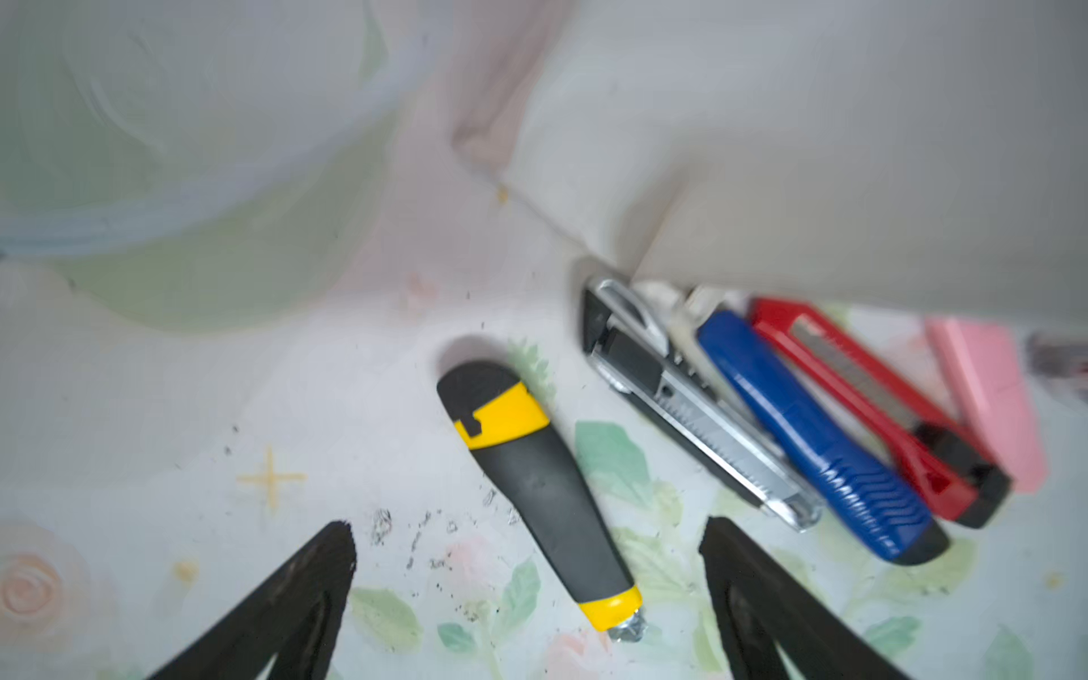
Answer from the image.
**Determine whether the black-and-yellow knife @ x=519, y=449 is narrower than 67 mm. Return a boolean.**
true

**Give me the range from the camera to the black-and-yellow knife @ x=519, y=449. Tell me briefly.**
The black-and-yellow knife @ x=519, y=449 has a depth from the camera of 173 mm.

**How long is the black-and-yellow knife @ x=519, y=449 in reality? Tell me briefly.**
Tip to tip, the black-and-yellow knife @ x=519, y=449 measures about 154 mm.

